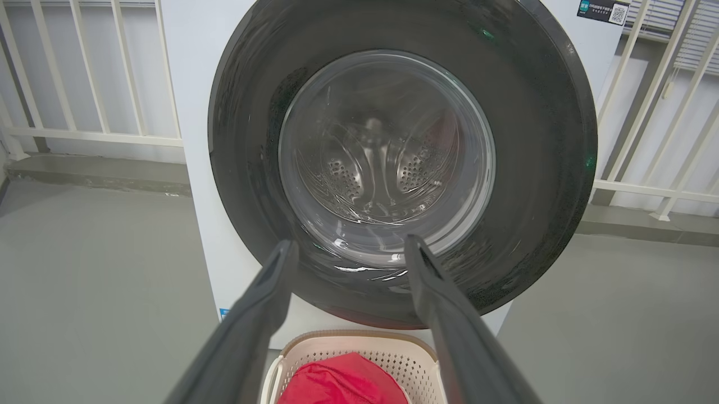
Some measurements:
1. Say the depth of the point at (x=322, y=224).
Approx. 45.1 centimeters.
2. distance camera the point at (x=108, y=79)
Approx. 109.1 centimeters.
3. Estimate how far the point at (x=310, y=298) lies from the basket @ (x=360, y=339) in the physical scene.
Approx. 14.2 centimeters.
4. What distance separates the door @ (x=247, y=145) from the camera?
Approx. 37.4 centimeters.
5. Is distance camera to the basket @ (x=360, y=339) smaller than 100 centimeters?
Yep.
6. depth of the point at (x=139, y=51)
Approx. 104.6 centimeters.
